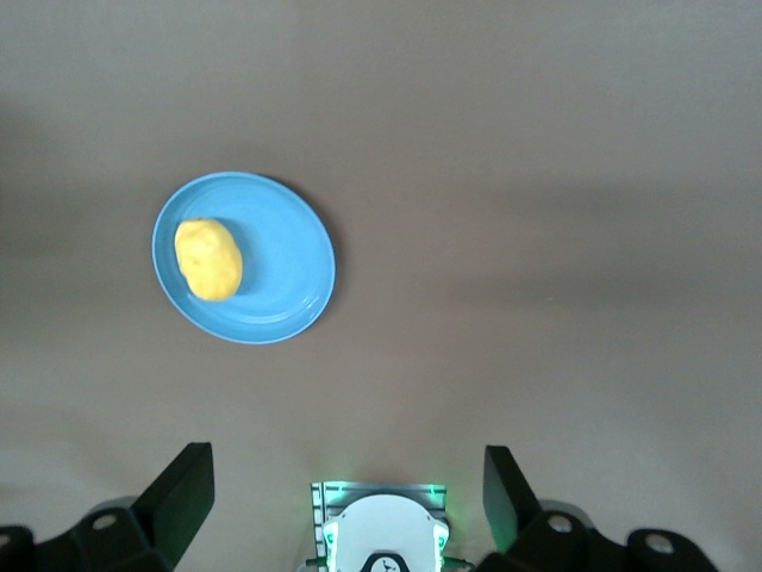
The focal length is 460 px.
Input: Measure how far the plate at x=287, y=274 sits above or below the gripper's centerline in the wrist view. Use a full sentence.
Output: On the wrist cam picture, the plate is away from where the fingers aim, vertically, by 3 centimeters up.
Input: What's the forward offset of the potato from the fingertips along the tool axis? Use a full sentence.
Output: The potato lies ahead of the gripper tips, along the gripper axis, by 31 centimeters.
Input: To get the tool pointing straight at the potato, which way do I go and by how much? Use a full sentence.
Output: The end effector points straight at the potato after shifting 16 centimeters left and 5 centimeters up.
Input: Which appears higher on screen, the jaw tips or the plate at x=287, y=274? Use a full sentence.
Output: The plate at x=287, y=274 is higher in the picture.
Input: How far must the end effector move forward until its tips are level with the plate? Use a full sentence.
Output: The approach depth from the fingertips to the plate is about 36 centimeters.
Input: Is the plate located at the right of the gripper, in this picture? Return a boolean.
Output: false
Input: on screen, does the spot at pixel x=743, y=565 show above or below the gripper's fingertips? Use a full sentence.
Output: The spot at pixel x=743, y=565 appears below the gripper's fingertips in the image.
